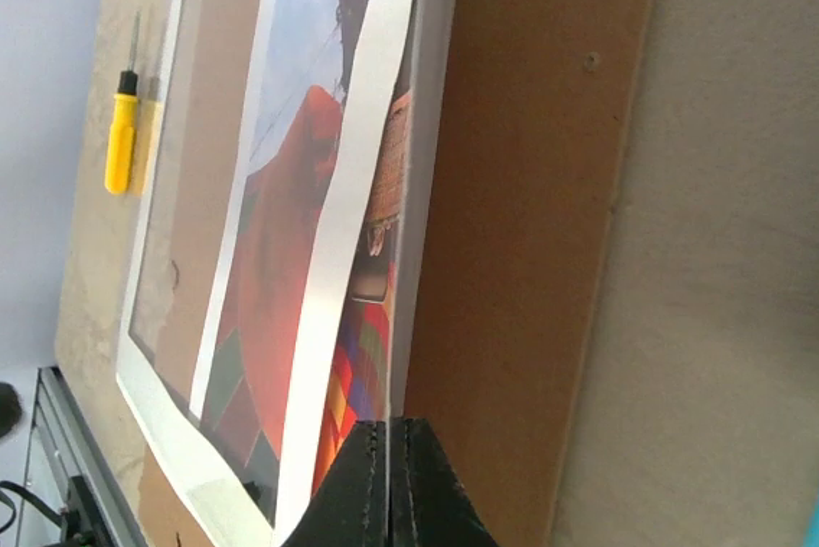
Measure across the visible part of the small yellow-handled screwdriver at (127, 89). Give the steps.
Real size: about 16.0 cm
Opposite edges: (115, 194), (137, 13)
Size in the image = sqrt((137 - 115)^2 + (194 - 13)^2) = 182 px
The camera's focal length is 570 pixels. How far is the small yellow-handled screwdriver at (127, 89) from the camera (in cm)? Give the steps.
Depth = focal length * real size / size in the image = 570 * 16.0 / 182 = 50.1 cm
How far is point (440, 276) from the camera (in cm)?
19.8
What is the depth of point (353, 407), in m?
0.209
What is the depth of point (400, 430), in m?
0.084
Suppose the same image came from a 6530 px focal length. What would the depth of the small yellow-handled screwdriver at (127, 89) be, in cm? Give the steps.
Depth = focal length * real size / size in the image = 6530 * 16.0 / 182 = 574.1 cm
